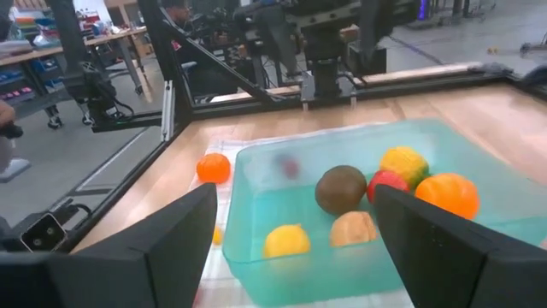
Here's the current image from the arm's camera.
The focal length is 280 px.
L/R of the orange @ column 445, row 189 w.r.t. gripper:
right
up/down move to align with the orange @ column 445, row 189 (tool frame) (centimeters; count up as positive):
-6.7
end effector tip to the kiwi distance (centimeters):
19.9
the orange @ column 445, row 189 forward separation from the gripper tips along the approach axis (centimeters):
13.3
